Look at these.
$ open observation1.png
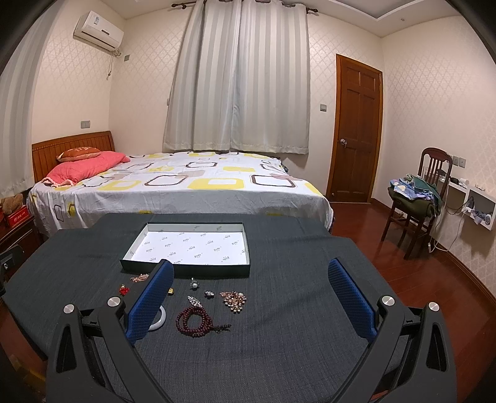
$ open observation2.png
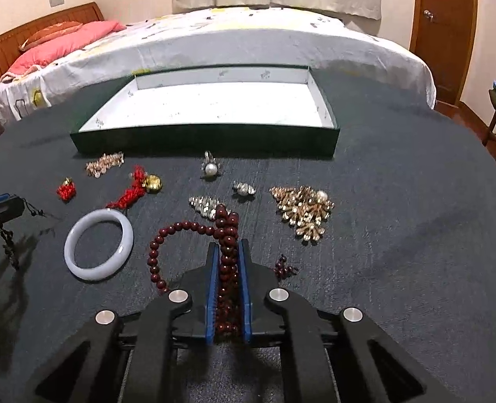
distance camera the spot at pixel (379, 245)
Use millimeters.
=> About 170 mm
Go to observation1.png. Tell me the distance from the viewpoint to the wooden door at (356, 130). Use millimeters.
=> About 2082 mm
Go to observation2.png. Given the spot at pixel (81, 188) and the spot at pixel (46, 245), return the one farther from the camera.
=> The spot at pixel (81, 188)
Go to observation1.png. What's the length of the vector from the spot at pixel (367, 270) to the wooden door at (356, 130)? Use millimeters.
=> About 2297 mm
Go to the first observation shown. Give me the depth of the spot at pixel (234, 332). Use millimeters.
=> About 284 mm
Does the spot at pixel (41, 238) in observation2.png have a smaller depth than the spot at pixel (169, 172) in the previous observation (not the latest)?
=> Yes
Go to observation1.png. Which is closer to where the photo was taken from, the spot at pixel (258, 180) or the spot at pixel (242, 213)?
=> The spot at pixel (242, 213)
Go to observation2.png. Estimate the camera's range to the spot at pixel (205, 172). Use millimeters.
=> About 218 mm
